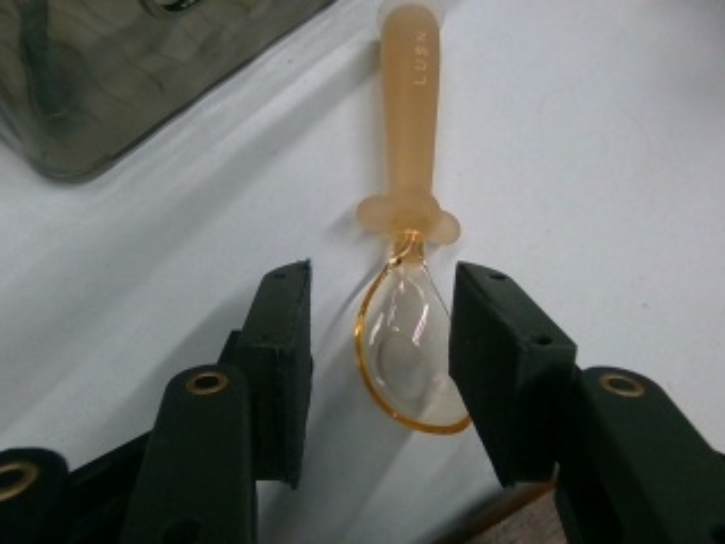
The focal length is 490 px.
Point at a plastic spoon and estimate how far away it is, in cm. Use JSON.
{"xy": [402, 332], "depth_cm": 10.4}
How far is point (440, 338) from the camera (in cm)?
10.5
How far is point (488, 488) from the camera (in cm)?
10.8
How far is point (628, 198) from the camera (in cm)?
15.0
